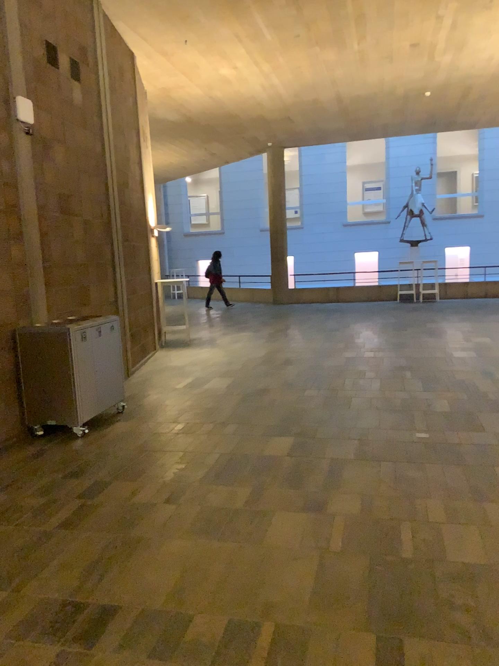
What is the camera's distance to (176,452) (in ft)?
14.4

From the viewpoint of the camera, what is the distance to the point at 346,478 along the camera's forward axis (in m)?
3.76

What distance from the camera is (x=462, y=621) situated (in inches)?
89.7

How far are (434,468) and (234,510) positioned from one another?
57.7 inches

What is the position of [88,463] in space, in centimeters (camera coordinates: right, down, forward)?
(-124, 106, 427)

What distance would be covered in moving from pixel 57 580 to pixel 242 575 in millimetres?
908

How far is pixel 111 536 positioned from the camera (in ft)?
10.2

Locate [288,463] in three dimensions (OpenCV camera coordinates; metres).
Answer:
(0.30, 1.01, 4.07)

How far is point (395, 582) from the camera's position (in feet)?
8.39

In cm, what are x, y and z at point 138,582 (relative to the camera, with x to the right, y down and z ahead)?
(-53, 124, 266)

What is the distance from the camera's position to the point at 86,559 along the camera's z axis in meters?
2.88

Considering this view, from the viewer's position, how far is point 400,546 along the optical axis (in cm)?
288

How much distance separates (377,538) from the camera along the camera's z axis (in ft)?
9.73

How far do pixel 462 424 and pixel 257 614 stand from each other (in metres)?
2.91

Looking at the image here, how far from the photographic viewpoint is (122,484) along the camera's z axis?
3.84 meters
